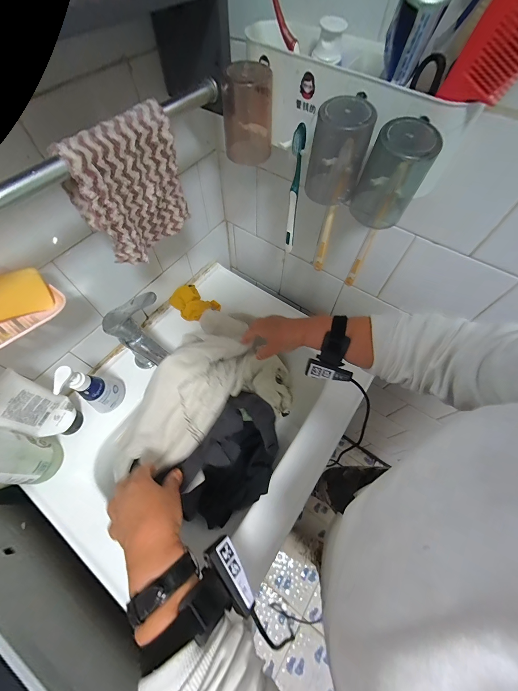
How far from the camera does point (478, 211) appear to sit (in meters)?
0.33

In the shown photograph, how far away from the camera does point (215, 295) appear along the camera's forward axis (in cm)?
69.2

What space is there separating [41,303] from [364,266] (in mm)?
538

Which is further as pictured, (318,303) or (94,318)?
(318,303)

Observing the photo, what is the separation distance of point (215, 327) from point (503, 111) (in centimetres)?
49.5

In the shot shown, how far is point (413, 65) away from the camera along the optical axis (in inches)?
9.00

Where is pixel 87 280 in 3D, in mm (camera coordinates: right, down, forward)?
(-286, -109, 434)

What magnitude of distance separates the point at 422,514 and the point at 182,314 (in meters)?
0.56

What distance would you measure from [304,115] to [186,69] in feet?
0.58

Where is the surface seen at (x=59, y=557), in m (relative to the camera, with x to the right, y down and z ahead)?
(-0.327, 0.346, 0.427)

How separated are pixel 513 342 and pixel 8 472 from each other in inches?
25.98

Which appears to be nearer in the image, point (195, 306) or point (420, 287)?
point (420, 287)

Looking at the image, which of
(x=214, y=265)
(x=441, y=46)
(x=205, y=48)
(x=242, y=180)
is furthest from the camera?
(x=214, y=265)

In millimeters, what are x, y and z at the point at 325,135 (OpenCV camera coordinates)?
(68, -215, 266)

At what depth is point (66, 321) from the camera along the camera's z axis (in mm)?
441

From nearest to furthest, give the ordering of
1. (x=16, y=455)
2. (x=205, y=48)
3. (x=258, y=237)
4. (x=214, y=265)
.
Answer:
1. (x=205, y=48)
2. (x=16, y=455)
3. (x=258, y=237)
4. (x=214, y=265)

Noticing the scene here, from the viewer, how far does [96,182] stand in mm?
266

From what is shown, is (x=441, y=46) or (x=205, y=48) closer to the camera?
(x=441, y=46)

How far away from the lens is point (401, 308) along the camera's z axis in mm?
527

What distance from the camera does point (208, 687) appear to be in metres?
0.20

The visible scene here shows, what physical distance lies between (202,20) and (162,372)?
44.6 centimetres

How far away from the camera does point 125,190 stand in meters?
0.30

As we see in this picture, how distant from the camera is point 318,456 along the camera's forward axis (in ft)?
1.59
